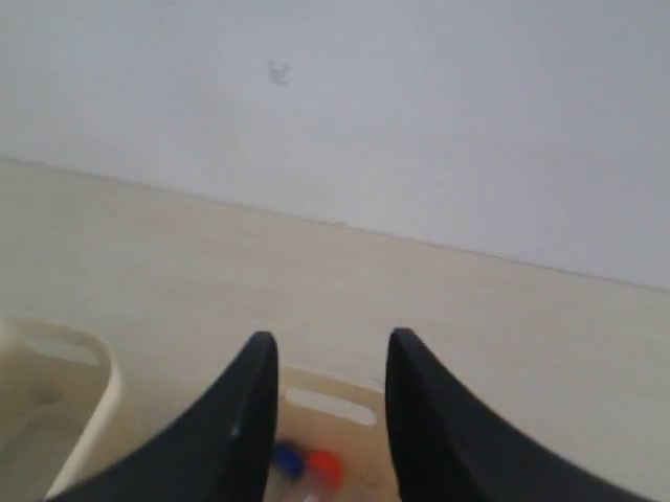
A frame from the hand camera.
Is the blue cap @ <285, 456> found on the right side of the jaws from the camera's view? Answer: No.
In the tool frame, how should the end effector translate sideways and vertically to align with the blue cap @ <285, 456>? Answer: Left by 4.1cm / down by 29.3cm.
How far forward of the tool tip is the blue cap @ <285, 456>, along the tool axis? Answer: 27.5cm.
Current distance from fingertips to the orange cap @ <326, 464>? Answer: 40.7cm.
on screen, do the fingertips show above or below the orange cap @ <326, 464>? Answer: Above.
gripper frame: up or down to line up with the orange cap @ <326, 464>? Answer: Down.
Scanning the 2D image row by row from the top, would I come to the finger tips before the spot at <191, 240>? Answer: No.
